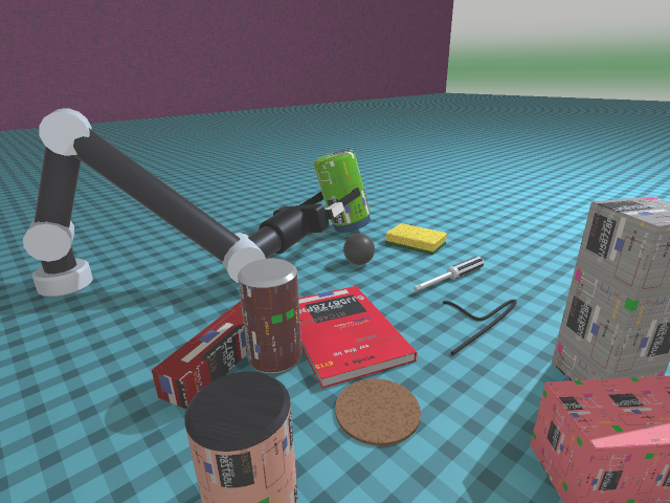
The range from the camera to the jar at [341, 183] is 81 cm.
The z-distance from the camera to the ball at [359, 248] is 71 cm.
The z-distance from the camera to the book at [349, 336] is 52 cm.
